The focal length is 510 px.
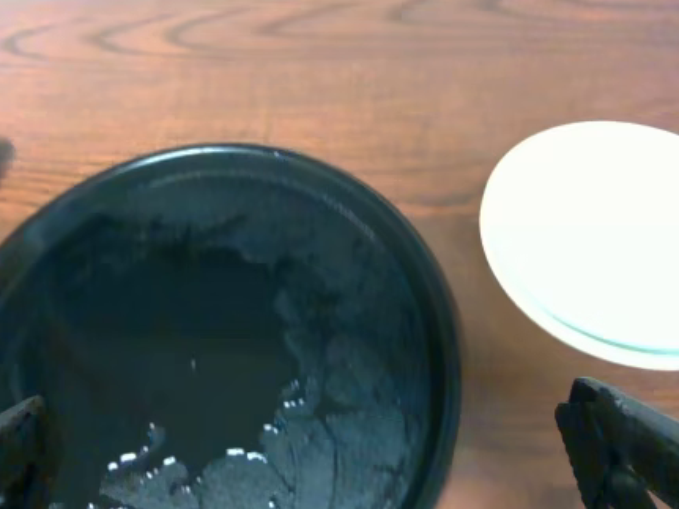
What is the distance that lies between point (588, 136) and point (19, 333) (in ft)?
1.475

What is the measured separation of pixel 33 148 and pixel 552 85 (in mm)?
479

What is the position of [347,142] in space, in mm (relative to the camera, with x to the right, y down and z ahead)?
(6, -96, 440)

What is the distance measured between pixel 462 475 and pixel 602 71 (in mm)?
368

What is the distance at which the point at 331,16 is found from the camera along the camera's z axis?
1.738 feet

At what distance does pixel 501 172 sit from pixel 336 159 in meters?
0.131

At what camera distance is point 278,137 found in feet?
1.466

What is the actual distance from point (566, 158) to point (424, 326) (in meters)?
0.178

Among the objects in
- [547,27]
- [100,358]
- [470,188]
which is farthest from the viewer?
[547,27]

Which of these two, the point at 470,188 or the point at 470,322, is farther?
the point at 470,188

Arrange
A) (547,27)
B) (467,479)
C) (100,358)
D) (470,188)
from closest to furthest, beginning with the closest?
1. (467,479)
2. (100,358)
3. (470,188)
4. (547,27)

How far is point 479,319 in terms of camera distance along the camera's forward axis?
0.352m

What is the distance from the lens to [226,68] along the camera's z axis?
1.641 ft

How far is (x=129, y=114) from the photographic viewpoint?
0.476 meters

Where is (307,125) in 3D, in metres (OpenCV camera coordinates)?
(-0.029, -0.115, 0.452)

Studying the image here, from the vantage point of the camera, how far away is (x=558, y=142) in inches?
15.75

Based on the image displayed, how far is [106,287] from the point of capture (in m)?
0.375

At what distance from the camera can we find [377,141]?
439mm

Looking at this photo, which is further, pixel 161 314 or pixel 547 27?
pixel 547 27

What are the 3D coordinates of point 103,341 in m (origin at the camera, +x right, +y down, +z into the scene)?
(-0.169, 0.062, 0.352)

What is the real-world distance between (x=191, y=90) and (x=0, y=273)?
239 mm

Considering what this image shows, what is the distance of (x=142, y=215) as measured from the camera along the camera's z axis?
40.7 centimetres
